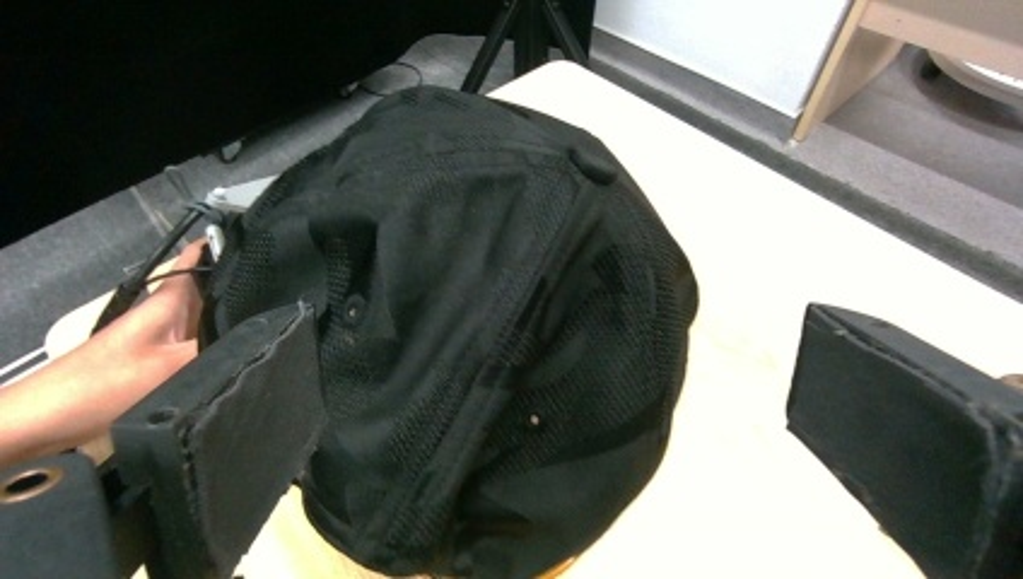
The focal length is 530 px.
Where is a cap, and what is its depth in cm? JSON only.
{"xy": [464, 235], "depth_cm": 13.5}
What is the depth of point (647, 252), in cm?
15.1
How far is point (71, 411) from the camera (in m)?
0.30
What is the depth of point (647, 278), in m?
0.15
